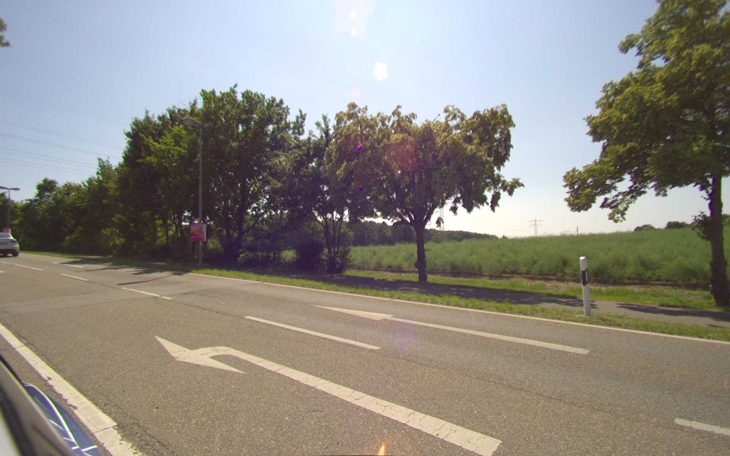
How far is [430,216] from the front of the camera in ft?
51.6

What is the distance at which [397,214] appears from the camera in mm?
16051

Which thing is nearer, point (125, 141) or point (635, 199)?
point (635, 199)

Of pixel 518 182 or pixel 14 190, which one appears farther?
pixel 14 190

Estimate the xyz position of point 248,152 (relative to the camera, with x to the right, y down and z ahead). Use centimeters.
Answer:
(-693, -449, 2368)

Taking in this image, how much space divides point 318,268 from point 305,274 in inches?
36.8

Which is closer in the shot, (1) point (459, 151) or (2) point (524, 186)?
(1) point (459, 151)

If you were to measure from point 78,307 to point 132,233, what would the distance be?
30.2 meters

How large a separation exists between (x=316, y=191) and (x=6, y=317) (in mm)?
12067

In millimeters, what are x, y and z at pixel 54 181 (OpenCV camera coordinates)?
(-41899, -6046, 52189)

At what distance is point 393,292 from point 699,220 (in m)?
8.40

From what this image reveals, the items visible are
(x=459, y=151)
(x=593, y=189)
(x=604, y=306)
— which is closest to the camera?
(x=604, y=306)

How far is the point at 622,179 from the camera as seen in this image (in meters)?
10.9

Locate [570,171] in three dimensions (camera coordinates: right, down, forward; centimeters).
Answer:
(648, -164, 1163)

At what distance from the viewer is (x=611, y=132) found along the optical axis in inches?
377

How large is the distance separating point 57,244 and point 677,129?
56106 mm

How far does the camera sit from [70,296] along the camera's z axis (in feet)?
31.4

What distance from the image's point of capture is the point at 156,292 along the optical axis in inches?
385

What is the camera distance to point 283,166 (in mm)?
18328

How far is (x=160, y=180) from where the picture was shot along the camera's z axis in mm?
25496

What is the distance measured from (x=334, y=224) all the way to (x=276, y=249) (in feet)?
17.0

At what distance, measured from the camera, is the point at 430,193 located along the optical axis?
14750 mm

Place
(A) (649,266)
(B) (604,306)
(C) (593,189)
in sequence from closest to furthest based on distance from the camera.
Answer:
(B) (604,306) → (C) (593,189) → (A) (649,266)
